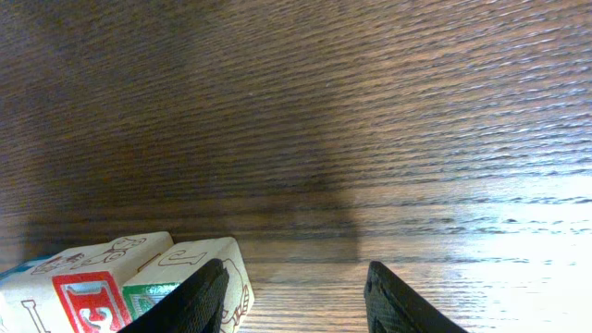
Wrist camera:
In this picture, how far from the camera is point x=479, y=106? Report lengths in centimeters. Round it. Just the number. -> 9
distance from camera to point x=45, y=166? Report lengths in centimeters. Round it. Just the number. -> 14
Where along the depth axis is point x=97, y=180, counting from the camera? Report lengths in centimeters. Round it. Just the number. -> 13
